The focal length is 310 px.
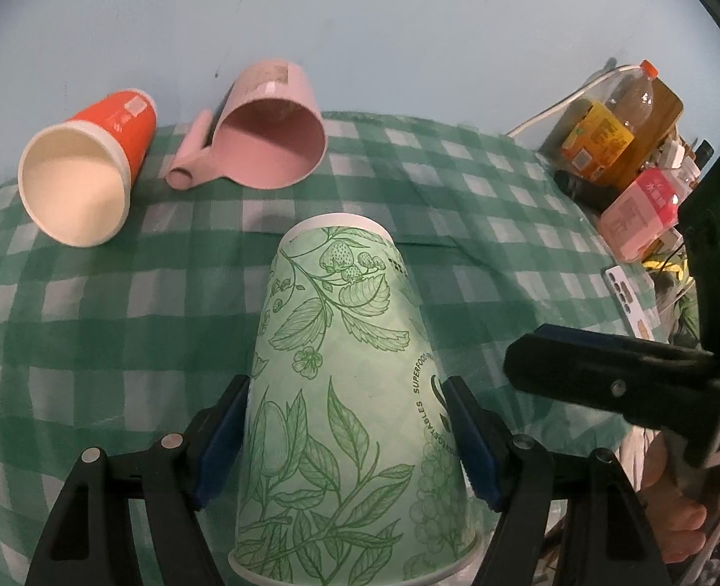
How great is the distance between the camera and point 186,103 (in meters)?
0.20

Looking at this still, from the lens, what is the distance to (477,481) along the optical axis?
0.07 metres

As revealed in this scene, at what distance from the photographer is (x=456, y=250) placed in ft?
0.74

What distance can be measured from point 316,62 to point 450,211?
182mm

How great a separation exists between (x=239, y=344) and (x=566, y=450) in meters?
0.23

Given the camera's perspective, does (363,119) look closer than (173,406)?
No

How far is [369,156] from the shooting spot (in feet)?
0.84

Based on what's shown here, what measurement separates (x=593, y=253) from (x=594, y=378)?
1.131 feet

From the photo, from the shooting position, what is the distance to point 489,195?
0.28 m

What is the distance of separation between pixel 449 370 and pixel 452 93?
11.91 inches

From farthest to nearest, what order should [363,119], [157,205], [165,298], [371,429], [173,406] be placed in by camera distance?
[363,119] > [157,205] > [165,298] > [173,406] > [371,429]

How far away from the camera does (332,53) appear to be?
0.21 metres

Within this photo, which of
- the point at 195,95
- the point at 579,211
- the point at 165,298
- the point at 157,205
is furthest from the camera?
the point at 579,211

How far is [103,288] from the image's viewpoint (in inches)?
5.29

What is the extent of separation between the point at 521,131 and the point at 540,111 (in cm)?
4.7

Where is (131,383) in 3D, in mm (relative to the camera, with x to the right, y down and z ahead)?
(-114, 45, 118)

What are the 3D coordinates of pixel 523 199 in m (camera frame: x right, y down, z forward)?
(0.187, -0.106, 0.305)

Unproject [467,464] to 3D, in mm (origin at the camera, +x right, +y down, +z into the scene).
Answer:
(31, 48, 74)

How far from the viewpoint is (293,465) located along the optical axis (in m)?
0.07

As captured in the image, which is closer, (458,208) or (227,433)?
(227,433)

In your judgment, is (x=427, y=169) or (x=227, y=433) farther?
(x=427, y=169)

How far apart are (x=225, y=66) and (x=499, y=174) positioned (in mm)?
310

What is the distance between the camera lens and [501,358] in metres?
0.19
